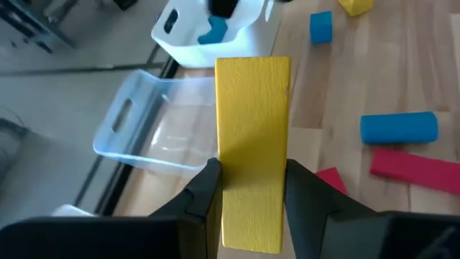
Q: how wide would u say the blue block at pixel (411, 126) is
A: Approx. 2.9 centimeters.
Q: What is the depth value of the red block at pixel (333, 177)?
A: Approx. 24.3 centimeters.
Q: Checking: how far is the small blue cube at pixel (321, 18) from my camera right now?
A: Approx. 33.3 centimeters.
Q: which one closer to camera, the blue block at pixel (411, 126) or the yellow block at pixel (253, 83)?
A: The yellow block.
